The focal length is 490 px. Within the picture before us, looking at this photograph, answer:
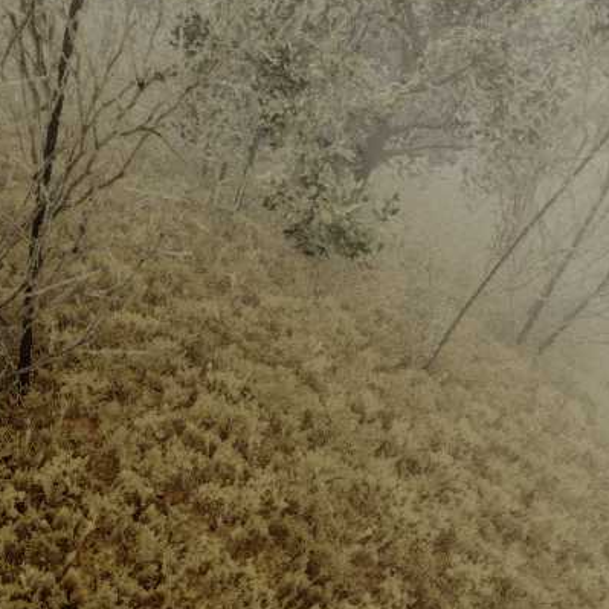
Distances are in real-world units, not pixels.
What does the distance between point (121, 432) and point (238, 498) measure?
1509 millimetres

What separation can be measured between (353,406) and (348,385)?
1.17 ft

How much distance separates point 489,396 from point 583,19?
636 centimetres

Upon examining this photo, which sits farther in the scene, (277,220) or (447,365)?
(277,220)

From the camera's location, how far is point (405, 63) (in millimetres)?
11295

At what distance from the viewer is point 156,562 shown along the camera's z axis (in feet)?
15.1

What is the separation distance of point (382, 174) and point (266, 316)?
14932mm

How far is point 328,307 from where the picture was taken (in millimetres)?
9850

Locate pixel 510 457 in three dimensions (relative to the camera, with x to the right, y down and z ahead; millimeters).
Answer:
(3602, 2714, 8565)

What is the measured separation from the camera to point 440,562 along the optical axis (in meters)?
5.91

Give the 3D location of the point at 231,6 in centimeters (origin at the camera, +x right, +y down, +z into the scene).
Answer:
(-124, -488, 850)

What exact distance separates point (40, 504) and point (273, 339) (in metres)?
4.45

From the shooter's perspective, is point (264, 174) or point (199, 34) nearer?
point (199, 34)

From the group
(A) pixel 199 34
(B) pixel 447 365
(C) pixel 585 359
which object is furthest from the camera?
(C) pixel 585 359

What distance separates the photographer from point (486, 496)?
6.89m

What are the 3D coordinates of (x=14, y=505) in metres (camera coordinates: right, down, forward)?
(-2.85, 1.98, 4.50)

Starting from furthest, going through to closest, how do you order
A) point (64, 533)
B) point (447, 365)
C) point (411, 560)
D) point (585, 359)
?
point (585, 359)
point (447, 365)
point (411, 560)
point (64, 533)

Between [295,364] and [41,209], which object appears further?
[295,364]

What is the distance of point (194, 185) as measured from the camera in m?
12.5

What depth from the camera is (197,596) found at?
180 inches

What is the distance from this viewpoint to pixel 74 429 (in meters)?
5.56

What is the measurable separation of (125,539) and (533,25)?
1229 cm

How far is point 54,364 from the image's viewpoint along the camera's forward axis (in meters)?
5.98
